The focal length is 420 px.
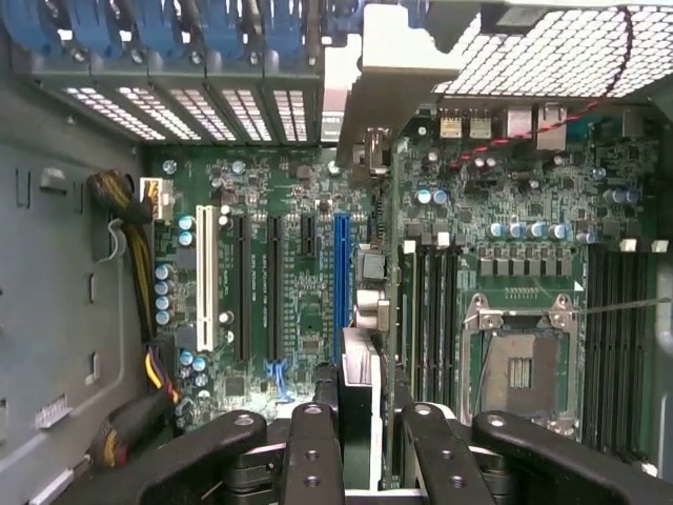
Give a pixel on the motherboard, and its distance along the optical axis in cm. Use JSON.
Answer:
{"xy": [306, 306], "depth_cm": 25.6}

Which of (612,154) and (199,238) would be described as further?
(612,154)

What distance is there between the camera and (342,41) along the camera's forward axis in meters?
0.146

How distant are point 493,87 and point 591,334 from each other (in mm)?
166

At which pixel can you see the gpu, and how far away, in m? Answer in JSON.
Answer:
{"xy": [358, 395], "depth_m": 0.120}

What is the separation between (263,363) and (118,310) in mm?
88

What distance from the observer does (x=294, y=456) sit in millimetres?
85

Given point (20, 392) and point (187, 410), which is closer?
point (20, 392)

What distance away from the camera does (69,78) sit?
146 mm

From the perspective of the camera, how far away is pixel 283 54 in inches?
5.53

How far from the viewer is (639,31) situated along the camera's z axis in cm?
14.9

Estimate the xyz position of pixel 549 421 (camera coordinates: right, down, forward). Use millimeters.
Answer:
(138, 105, 264)

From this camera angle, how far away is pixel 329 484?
74 millimetres

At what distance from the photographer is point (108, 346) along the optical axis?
213mm

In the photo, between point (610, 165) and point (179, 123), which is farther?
point (610, 165)

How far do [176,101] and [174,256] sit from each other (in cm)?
10.7

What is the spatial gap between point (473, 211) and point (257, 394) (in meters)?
0.177

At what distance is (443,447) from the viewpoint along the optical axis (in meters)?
0.089

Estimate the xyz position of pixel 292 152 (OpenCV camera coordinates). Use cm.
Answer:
(-2.6, -6.5, 25.3)
